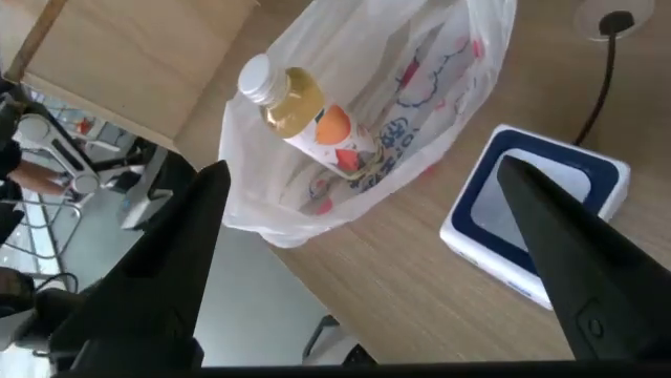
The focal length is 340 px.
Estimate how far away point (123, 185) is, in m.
2.016
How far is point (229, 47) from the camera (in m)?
0.693
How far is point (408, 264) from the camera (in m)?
0.348
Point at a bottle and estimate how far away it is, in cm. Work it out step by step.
Location: (300, 110)
Edges: (285, 139), (326, 96)
Apparent size = sqrt((326 - 285)**2 + (139 - 96)**2) = 59 px
True size ~ 5.5 cm
Depth = focal length * true size / apparent size = 340 * 5.5 / 59 = 31.7 cm
